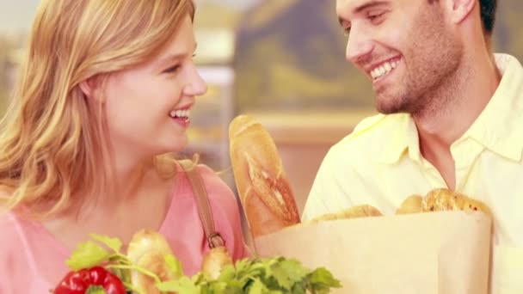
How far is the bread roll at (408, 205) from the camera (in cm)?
235.8
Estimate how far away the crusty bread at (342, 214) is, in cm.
238.0
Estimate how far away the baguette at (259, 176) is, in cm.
244.7
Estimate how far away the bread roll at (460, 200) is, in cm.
234.3
